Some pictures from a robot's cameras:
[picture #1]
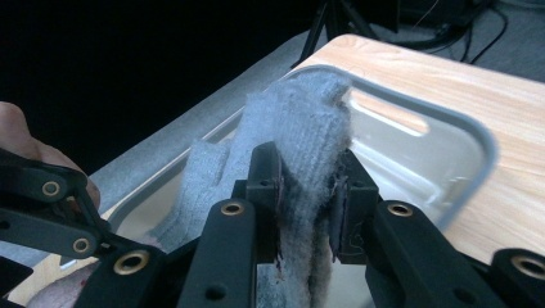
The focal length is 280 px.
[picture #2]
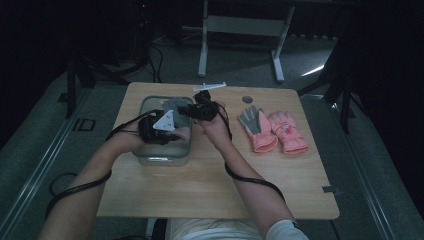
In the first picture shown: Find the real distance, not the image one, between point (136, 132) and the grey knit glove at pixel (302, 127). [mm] 1338 millimetres
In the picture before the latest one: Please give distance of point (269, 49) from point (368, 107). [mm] 1261 millimetres
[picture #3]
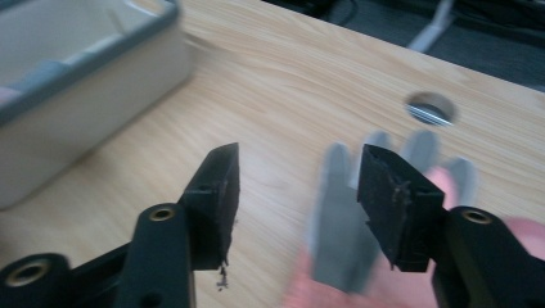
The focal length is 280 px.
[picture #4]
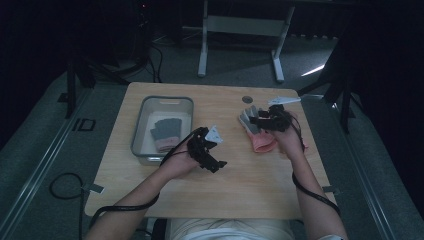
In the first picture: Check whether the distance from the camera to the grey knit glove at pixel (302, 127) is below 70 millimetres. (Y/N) N
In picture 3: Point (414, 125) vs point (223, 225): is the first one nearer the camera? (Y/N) N
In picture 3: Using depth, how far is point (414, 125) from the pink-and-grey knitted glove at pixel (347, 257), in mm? 170 millimetres
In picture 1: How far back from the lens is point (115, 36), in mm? 1012 millimetres
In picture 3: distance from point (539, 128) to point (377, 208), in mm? 286 millimetres
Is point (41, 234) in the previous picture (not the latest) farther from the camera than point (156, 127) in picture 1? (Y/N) N
